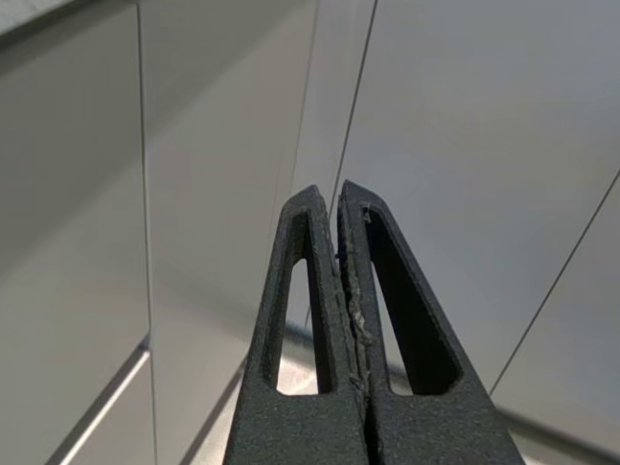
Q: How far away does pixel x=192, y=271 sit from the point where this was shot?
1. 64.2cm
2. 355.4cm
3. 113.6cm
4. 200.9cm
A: 1
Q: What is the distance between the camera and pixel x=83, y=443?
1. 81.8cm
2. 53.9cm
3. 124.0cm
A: 2
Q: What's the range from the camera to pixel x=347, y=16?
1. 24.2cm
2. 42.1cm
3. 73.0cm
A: 3
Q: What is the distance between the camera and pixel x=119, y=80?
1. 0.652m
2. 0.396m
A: 2
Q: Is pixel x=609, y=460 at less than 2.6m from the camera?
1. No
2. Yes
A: 2
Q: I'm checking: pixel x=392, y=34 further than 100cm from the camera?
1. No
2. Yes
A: 1
